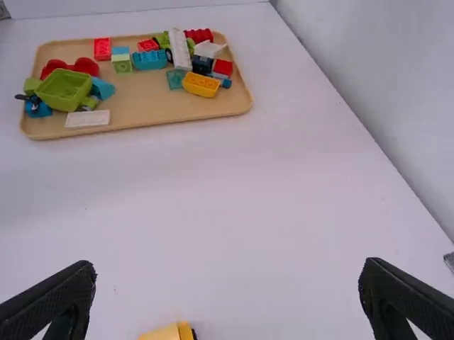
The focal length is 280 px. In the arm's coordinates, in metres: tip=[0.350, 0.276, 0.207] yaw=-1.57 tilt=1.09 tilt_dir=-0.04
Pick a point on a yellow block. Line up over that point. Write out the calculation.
Yellow block: at (201, 85)
Spot straight below the gripper: below the picture
Offset right in the picture ≈ -0.033 m
Offset up in the picture ≈ 0.395 m
Picture right, in the arm's axes = (cos(yaw), sin(yaw)) = (cos(-1.57), sin(-1.57)) = (0.001, -1.000)
Picture up, in the arm's axes = (-sin(yaw), cos(yaw)) = (1.000, 0.001)
Move = offset right × picture right + offset up × picture up = -0.033 × (0.001, -1.000) + 0.395 × (1.000, 0.001) = (0.395, 0.033) m
Target = tip + move = (0.350, 0.276) + (0.395, 0.033) = (0.745, 0.309) m
Distance to move = √(0.395² + 0.033²) = 0.396 m
Lined up before the move (within 0.02 m)? 0.396 ≥ 0.02, so no
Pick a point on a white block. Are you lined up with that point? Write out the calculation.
White block: at (84, 118)
Spot straight below the gripper: below the picture
Offset right in the picture ≈ -0.214 m
Offset up in the picture ≈ 0.305 m
Picture right, in the arm's axes = (cos(yaw), sin(yaw)) = (cos(-1.57), sin(-1.57)) = (0.001, -1.000)
Picture up, in the arm's axes = (-sin(yaw), cos(yaw)) = (1.000, 0.001)
Move = offset right × picture right + offset up × picture up = -0.214 × (0.001, -1.000) + 0.305 × (1.000, 0.001) = (0.305, 0.214) m
Target = tip + move = (0.350, 0.276) + (0.305, 0.214) = (0.655, 0.490) m
Distance to move = √(0.305² + 0.214²) = 0.373 m
Lined up (within 0.02 m)? 0.373 ≥ 0.02, so no
